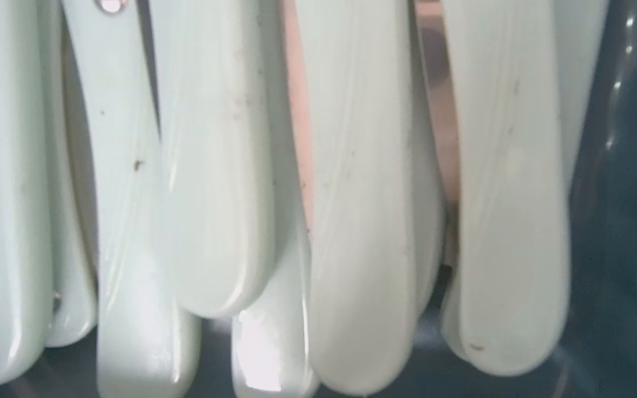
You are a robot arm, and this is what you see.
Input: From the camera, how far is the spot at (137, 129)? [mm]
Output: 116 mm
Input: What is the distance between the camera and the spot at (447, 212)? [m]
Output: 0.103 m
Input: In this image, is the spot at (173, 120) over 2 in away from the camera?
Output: Yes
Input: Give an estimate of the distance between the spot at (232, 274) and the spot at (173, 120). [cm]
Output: 3.1 cm
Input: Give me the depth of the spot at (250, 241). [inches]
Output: 3.9 in
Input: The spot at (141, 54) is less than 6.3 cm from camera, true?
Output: No
